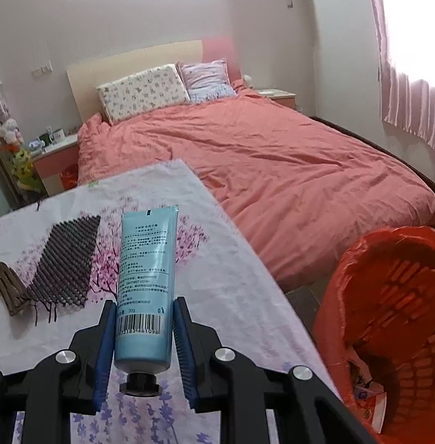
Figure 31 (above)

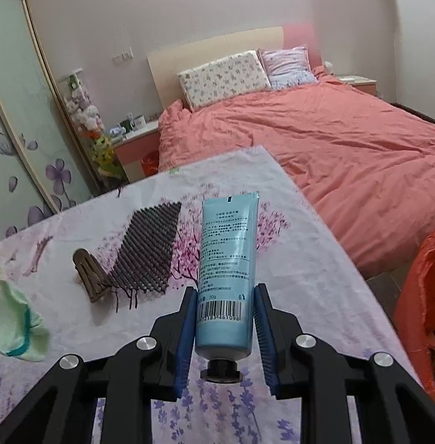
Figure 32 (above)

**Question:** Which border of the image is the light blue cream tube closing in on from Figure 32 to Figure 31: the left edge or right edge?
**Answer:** left edge

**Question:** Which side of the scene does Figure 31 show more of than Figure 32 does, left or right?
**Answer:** right

